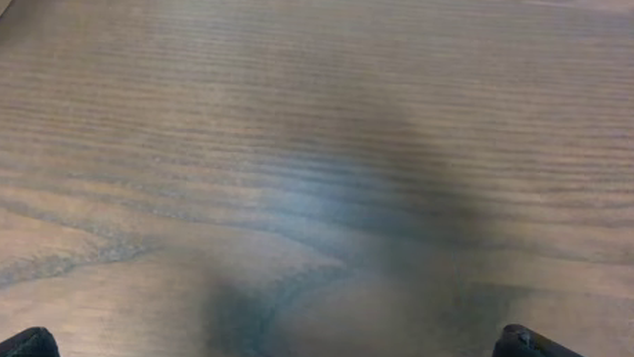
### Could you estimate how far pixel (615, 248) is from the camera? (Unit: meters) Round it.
0.21 m.

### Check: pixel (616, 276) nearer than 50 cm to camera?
Yes.

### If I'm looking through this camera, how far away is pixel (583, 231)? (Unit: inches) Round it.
8 in.

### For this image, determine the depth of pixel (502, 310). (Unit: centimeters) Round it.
19 cm.

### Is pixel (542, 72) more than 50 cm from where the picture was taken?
No.

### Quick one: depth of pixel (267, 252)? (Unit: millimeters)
189 mm.

